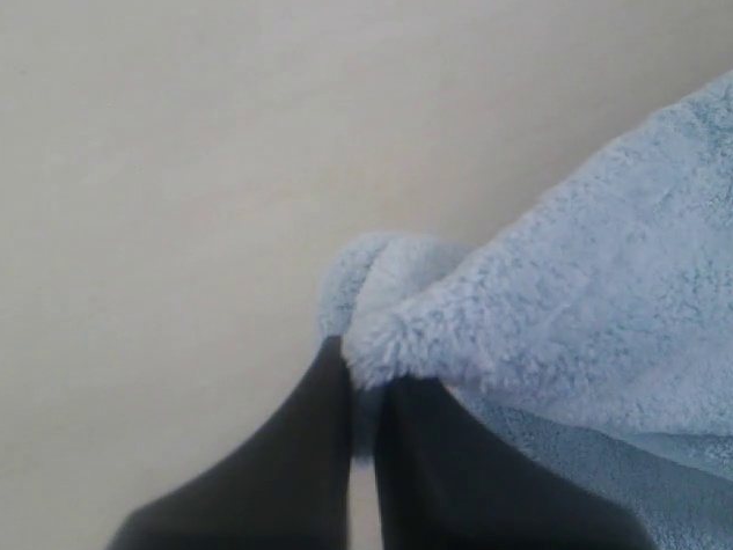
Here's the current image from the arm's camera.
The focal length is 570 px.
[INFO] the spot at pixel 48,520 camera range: 330 millimeters
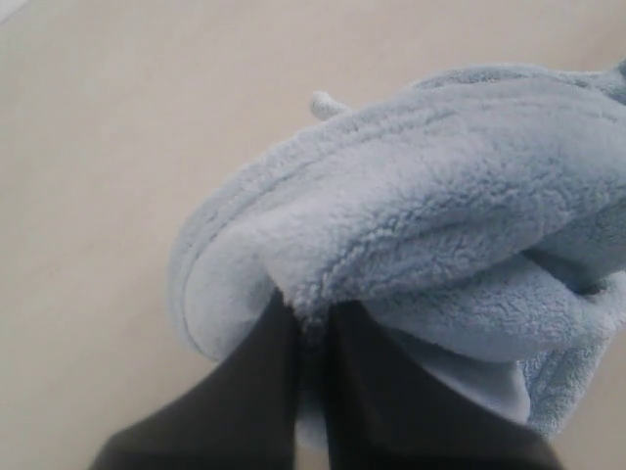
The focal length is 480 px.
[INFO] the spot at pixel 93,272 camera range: 396 millimeters
